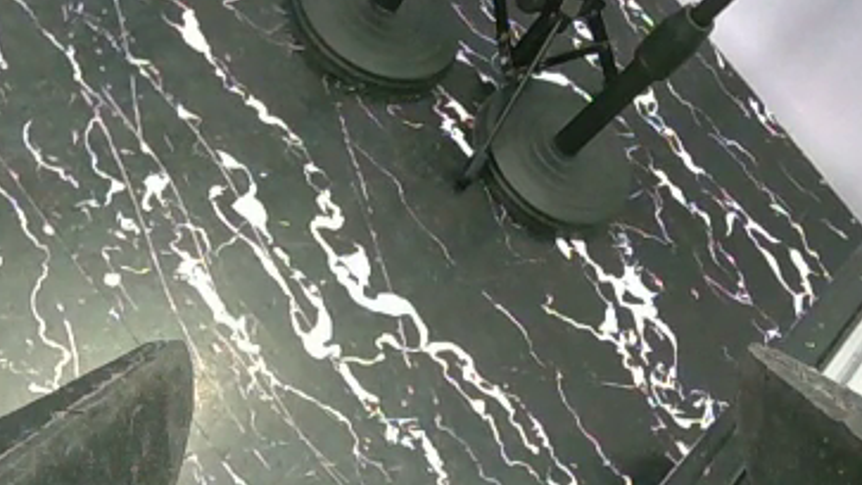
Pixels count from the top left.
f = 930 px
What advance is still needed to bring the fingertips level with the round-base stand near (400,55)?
362 mm

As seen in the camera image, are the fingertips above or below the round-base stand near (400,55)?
below

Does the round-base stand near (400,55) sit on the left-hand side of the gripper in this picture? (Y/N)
Y

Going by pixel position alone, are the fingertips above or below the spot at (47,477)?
above

